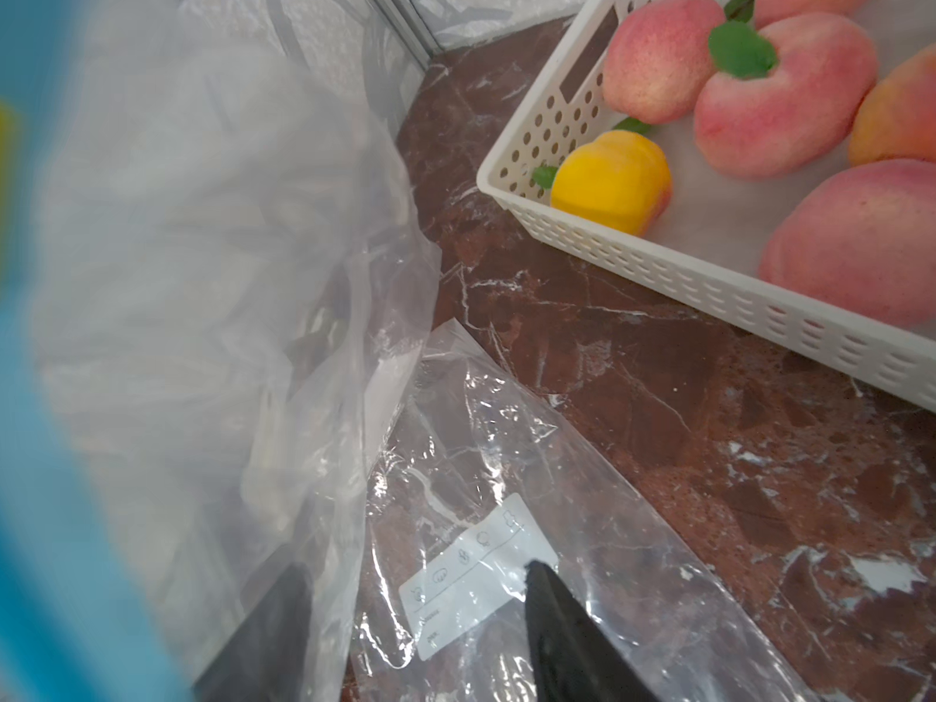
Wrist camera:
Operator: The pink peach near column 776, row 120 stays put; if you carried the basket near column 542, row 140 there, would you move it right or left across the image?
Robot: Right.
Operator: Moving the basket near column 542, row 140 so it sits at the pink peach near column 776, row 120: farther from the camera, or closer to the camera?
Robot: Closer.
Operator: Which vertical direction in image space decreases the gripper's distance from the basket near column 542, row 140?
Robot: Up.
